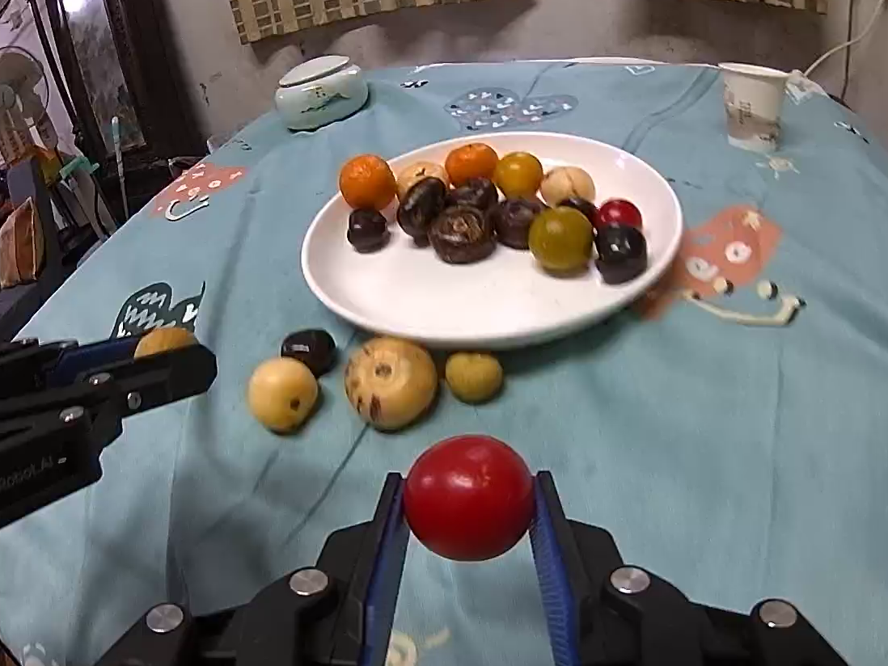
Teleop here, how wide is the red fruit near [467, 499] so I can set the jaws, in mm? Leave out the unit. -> 29
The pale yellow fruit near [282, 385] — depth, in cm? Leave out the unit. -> 24.5
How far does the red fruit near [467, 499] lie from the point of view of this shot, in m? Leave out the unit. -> 0.102
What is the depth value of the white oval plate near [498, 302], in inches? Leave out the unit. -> 11.6
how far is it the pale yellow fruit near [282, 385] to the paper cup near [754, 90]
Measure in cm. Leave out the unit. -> 45.9
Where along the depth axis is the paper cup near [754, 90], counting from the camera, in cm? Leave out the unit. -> 35.6
